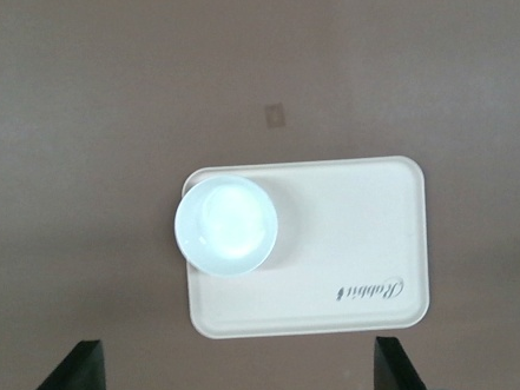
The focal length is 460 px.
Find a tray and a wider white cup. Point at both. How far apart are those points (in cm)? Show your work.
Tray: pixel (346, 269), depth ≈ 58.9 cm
Wider white cup: pixel (225, 217), depth ≈ 56.8 cm
Difference across the image ≈ 16.8 cm
Depth difference = 58.9 - 56.8 = 2.1 cm
Total distance = √(difference across the image² + depth difference²) = √(16.8² + 2.1²) = 16.9 cm
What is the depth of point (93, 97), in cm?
58.1
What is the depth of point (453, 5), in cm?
57.7
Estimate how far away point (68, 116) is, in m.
0.581
